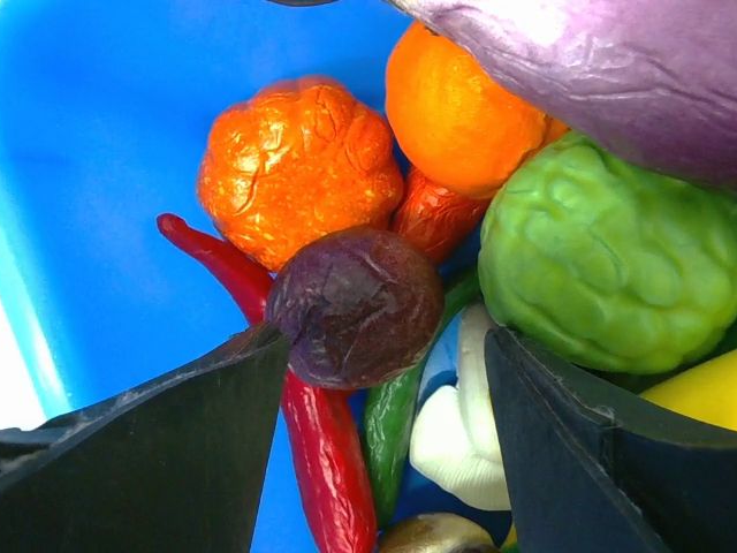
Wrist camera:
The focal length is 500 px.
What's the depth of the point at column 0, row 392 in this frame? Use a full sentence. The point at column 0, row 392 has a depth from the camera of 29 cm.
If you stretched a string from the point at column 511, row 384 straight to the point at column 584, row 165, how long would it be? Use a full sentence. The point at column 511, row 384 and the point at column 584, row 165 sit about 6 cm from each other.
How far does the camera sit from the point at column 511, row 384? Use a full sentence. By my estimate, the point at column 511, row 384 is 12 cm from the camera.
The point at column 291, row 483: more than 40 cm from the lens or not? No
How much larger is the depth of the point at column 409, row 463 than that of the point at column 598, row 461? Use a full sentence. Relative to the camera, the point at column 409, row 463 is deeper than the point at column 598, row 461 by 17 cm.
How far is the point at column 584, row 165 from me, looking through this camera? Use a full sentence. Seen from the camera, the point at column 584, row 165 lies at a depth of 12 cm.
